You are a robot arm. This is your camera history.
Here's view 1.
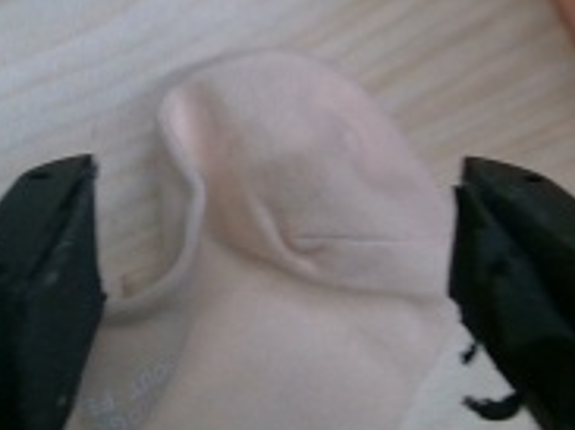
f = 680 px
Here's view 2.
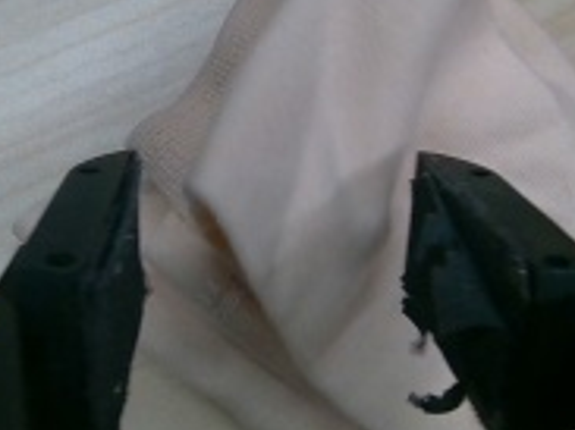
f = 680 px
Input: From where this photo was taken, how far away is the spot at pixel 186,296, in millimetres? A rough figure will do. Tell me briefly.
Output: Around 136 mm.
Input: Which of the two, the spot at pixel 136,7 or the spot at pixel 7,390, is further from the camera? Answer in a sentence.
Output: The more distant is the spot at pixel 136,7.
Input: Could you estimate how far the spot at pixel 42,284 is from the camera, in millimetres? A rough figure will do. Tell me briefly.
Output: Looks like 71 mm.
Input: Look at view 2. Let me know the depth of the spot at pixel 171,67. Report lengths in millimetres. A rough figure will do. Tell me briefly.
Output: Estimated at 158 mm.
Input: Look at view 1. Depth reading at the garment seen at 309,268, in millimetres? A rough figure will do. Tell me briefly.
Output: Roughly 152 mm from the viewpoint.
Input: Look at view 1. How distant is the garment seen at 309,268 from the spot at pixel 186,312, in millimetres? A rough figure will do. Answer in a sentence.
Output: They're about 28 mm apart.
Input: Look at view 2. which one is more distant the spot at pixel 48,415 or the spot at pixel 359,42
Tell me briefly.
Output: Looks like the spot at pixel 359,42.
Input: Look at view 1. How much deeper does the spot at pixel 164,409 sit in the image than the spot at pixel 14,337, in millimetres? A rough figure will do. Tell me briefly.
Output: 75 mm more distance.
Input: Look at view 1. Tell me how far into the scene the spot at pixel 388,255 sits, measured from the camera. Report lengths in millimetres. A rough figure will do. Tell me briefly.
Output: Estimated at 157 mm.
